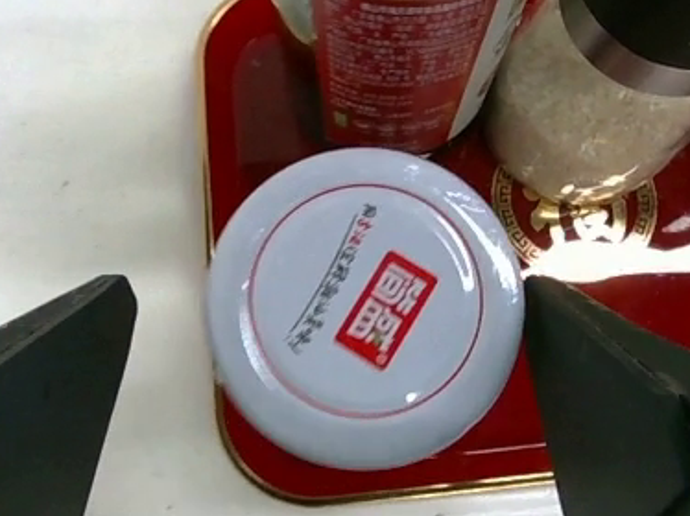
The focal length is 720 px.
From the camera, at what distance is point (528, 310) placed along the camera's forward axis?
14.7 centimetres

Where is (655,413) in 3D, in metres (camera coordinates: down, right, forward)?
(0.019, 0.038, 0.088)

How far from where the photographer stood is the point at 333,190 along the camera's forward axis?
0.465 ft

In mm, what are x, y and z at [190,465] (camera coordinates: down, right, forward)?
(64, -48, 227)

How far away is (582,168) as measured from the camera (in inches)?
8.18

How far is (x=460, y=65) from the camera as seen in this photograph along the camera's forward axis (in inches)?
6.36

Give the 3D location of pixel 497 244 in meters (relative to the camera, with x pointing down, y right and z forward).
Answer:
(-0.003, 0.030, 0.140)

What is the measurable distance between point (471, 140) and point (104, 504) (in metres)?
0.165

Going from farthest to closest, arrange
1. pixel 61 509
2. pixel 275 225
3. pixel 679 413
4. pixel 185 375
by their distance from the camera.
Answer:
1. pixel 185 375
2. pixel 275 225
3. pixel 61 509
4. pixel 679 413

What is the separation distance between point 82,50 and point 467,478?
7.71 inches

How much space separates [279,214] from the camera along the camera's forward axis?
0.141 meters

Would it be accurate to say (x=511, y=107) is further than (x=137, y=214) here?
No

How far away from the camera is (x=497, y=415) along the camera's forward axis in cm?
22.5

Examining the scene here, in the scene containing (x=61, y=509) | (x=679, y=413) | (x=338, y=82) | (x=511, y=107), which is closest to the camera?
(x=679, y=413)

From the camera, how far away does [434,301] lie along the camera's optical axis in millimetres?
137

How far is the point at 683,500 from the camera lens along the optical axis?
81 mm

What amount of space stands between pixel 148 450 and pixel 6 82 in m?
0.139

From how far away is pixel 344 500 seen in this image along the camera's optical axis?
217mm

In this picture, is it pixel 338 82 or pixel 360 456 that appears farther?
pixel 338 82

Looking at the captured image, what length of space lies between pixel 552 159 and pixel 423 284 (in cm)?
9.0

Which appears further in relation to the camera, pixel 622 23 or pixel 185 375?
pixel 185 375

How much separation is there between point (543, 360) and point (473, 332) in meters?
0.014

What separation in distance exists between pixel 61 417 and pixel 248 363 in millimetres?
34
